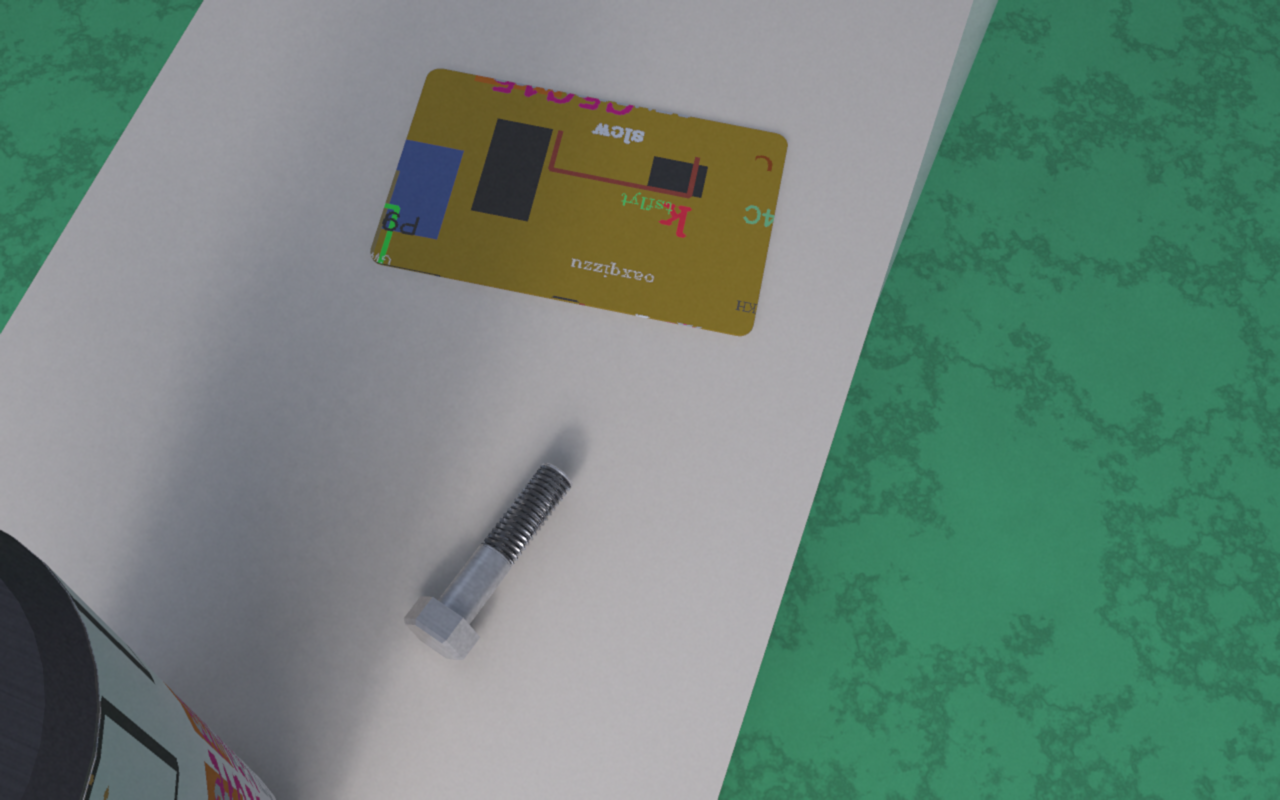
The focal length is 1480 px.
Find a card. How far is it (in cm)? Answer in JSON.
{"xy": [584, 201], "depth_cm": 33.3}
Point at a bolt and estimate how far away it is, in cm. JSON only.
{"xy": [486, 568], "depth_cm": 28.7}
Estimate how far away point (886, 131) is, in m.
0.346
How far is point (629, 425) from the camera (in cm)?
31.2
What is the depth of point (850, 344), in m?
0.322
